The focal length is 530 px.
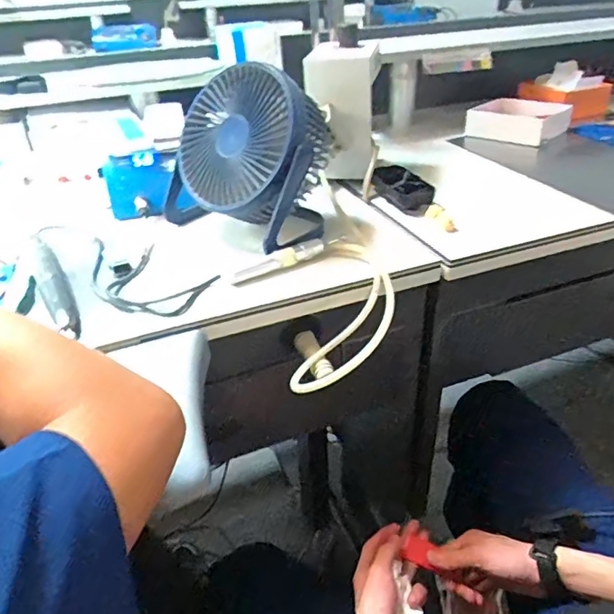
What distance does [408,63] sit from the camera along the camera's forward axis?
940 mm

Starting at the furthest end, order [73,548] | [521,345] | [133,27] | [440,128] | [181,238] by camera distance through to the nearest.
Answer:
[133,27], [440,128], [521,345], [181,238], [73,548]

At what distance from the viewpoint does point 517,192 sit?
2.627 feet

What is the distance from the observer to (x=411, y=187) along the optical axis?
0.679 meters

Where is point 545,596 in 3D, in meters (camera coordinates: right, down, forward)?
(0.264, 0.320, 0.591)

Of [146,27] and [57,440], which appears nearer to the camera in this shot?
[57,440]

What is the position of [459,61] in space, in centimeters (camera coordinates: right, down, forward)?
(27.4, -44.1, 95.8)

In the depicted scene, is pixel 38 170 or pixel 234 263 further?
pixel 38 170

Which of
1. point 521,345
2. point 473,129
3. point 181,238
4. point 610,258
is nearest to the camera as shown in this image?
point 181,238

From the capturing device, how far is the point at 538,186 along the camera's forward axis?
0.771 metres

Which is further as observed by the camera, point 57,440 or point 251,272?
point 251,272

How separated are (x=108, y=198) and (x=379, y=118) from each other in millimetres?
564

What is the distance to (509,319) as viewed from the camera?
759 mm

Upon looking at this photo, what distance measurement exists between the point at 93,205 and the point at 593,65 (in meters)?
1.072

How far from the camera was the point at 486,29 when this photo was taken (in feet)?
3.777

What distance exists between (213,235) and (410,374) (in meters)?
0.405

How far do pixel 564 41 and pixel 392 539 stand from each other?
1037 millimetres

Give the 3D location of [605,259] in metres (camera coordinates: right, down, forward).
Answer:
(0.398, -0.063, 0.713)

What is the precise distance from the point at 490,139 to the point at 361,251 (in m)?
0.517

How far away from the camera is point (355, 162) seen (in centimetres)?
73.8

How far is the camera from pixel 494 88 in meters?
1.046

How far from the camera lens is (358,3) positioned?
2553 millimetres

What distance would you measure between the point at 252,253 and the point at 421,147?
0.446 metres
